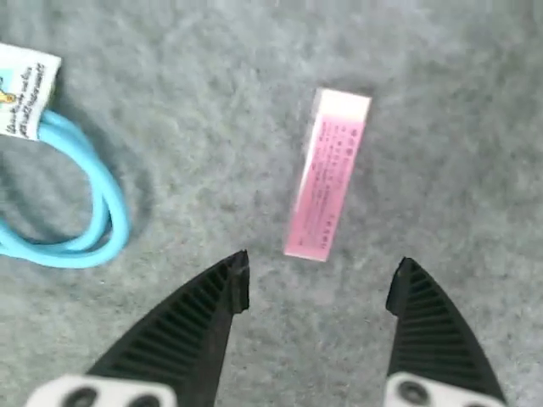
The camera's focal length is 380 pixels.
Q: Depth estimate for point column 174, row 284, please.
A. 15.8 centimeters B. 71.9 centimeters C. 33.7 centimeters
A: A
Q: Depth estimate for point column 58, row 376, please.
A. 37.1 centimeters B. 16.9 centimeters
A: B
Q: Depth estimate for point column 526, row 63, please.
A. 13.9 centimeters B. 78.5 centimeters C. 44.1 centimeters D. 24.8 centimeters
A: A
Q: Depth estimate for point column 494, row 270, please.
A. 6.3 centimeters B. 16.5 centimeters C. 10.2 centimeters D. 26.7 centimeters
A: B
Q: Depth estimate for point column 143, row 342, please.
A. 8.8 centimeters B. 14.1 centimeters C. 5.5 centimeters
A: A
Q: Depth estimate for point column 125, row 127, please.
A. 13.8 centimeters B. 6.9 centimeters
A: A
